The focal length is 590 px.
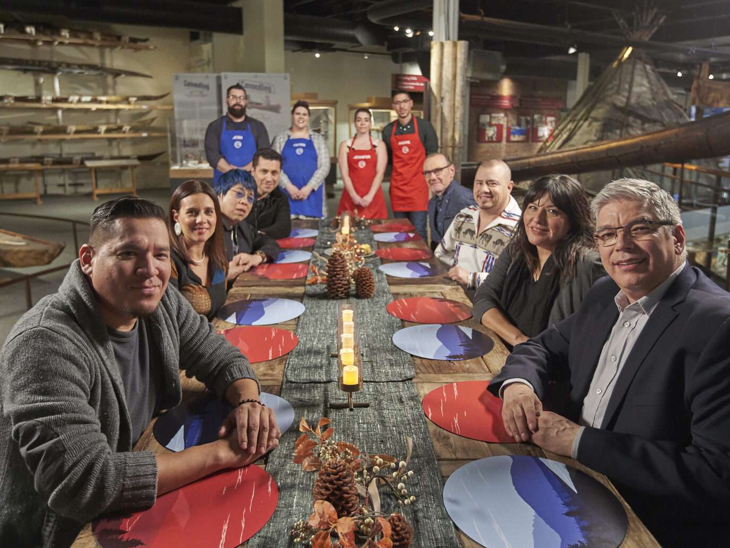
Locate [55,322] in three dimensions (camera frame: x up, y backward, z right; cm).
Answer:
(-11, -129, -68)

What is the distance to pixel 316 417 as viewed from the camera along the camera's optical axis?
1598 mm

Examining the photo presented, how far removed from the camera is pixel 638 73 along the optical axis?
7321 millimetres

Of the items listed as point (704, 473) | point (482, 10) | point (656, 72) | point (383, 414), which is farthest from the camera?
point (482, 10)

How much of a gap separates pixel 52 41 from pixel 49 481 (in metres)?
12.3

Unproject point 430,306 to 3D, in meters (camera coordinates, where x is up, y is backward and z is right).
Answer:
(-0.14, -2.53, 0.28)

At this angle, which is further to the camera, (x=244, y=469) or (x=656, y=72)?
(x=656, y=72)

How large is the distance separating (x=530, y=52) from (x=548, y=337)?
13978mm

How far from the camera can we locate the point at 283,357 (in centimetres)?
200

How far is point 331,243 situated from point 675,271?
2620mm

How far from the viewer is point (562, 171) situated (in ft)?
18.6

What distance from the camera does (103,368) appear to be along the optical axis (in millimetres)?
1394

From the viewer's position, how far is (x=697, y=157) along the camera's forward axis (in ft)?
14.2

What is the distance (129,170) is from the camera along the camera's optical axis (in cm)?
1287

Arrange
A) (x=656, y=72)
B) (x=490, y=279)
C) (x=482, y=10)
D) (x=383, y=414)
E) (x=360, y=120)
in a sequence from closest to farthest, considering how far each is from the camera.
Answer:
(x=383, y=414), (x=490, y=279), (x=360, y=120), (x=656, y=72), (x=482, y=10)

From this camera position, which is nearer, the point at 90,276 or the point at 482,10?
the point at 90,276

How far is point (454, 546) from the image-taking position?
43.2 inches

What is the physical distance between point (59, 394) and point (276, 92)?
877cm

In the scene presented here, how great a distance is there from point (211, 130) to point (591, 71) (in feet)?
41.3

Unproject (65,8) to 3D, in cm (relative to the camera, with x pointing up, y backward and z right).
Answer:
(385, -844, -435)

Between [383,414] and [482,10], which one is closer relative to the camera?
[383,414]

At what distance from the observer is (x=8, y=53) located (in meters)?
11.3

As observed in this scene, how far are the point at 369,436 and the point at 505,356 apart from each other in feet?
2.37
